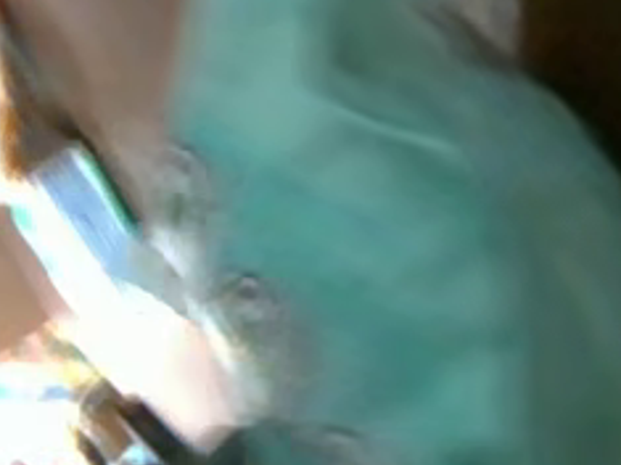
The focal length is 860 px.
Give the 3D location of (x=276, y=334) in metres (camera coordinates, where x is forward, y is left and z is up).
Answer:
(0.083, 0.003, -0.009)

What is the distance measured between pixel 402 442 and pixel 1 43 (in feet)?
0.830

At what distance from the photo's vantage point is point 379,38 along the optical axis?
0.080 meters

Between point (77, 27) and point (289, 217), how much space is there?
0.546 ft

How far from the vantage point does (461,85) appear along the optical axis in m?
0.079

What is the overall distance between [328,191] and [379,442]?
0.89 inches

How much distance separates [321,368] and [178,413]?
482mm

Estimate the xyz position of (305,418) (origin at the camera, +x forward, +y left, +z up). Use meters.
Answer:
(0.081, 0.000, -0.017)

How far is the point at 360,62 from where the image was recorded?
0.079 meters

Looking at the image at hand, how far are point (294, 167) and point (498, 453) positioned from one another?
3.1cm

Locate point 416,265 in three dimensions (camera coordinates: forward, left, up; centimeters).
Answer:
(7.6, -1.0, -0.3)

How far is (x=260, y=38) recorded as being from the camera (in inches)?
3.30

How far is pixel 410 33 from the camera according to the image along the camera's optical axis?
8.0cm

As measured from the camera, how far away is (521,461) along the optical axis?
0.229ft

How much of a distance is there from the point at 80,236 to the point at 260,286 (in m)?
0.237

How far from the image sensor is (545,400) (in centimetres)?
7.1

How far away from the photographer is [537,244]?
0.244 ft

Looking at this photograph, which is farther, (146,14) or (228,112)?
(146,14)

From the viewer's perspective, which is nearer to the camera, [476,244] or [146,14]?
[476,244]

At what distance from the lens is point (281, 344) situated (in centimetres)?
8.3

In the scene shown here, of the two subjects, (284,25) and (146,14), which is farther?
(146,14)
